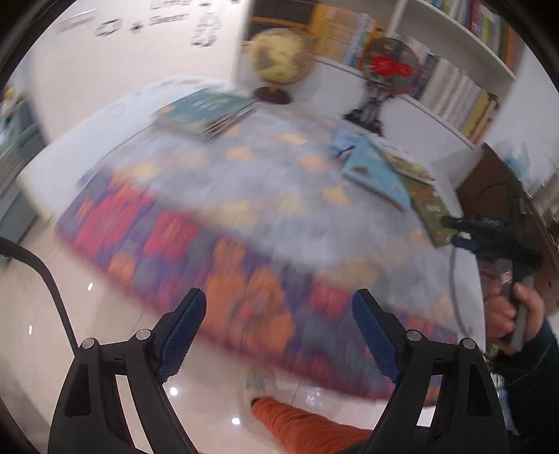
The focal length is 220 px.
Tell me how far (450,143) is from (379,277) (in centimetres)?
68.5

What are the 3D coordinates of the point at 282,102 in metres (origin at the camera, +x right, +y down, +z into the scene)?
(0.018, -0.412, 0.592)

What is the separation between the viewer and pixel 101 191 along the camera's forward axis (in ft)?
0.881

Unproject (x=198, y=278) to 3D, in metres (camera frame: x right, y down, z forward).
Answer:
(-0.093, 0.053, 0.237)

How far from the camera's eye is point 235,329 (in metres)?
0.214

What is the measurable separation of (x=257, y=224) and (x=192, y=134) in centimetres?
24.7

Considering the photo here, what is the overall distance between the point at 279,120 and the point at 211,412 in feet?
2.060

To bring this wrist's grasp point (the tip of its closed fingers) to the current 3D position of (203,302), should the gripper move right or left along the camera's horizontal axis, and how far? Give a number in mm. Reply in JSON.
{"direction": "left", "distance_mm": 40}

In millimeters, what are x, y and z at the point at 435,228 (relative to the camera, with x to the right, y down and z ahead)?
(354, -10, 387)

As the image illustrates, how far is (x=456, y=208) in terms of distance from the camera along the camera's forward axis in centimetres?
51.5

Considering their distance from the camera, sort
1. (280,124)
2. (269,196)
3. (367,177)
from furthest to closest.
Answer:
(280,124) → (367,177) → (269,196)

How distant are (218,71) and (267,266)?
0.939 metres

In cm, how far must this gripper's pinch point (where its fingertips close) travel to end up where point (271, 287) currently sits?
12.5

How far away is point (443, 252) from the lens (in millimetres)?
364

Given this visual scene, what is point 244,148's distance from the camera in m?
0.401

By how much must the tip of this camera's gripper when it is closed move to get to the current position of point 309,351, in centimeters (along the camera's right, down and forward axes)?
(3.7, 9.9, 8.5)

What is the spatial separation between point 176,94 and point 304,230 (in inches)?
25.45

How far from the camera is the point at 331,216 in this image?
343 mm

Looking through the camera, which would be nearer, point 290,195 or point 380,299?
point 380,299

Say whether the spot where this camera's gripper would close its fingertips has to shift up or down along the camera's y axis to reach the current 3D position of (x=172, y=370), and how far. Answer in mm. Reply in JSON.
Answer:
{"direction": "down", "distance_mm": 19}

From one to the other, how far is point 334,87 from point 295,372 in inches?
31.02

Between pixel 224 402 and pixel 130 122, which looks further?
pixel 130 122

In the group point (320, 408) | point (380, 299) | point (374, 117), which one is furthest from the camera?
point (374, 117)

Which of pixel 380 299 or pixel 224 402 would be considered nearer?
pixel 224 402

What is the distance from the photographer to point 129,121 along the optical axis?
41.8 cm

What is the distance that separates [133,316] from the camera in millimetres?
219

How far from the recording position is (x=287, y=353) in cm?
21.0
